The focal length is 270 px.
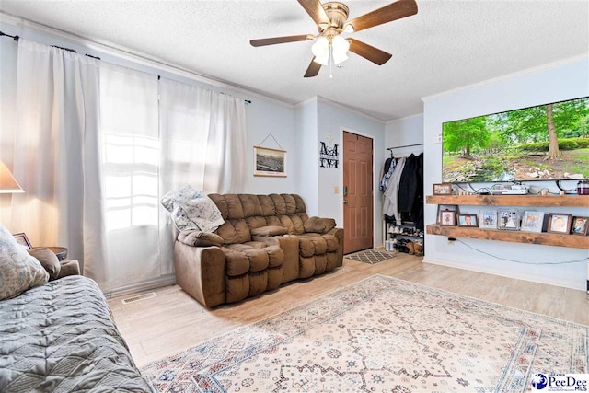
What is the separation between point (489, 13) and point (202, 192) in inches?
122

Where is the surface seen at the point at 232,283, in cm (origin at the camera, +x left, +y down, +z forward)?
(56, 77, 241)

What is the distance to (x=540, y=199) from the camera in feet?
9.35

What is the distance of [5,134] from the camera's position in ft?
7.10

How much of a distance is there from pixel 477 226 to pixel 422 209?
0.98 metres

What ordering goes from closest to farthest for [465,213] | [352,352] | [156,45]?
[352,352], [156,45], [465,213]

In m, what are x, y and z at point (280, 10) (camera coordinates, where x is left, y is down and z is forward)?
(0.11, -1.44, 2.08)

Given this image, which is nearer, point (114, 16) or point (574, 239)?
point (114, 16)

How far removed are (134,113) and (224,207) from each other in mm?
1341

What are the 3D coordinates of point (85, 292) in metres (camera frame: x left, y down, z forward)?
(1.00, 0.46, 1.29)

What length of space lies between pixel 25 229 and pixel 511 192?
4779 mm

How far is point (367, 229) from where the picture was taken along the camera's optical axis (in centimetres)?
491

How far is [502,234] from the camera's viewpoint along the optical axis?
3.06m

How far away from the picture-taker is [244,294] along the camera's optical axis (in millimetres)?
2477

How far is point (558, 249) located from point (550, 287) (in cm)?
42

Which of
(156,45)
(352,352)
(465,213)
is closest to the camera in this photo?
(352,352)

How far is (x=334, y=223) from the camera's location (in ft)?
11.9

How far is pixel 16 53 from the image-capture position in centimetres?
223

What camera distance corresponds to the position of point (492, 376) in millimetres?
1494

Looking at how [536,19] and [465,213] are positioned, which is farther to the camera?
[465,213]

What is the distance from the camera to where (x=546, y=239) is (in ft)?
9.15

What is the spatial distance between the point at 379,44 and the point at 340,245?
228 centimetres
